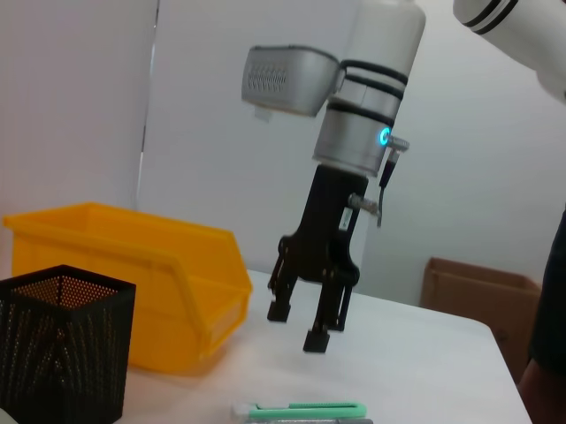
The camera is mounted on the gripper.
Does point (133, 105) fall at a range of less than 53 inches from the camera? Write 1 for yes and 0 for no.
1
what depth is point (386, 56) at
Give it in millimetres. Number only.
427
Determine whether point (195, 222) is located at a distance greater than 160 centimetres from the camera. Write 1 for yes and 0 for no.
0
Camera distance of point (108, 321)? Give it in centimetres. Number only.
38.3
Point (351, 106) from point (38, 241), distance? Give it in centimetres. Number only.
31.1
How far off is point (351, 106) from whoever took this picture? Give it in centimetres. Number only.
43.5
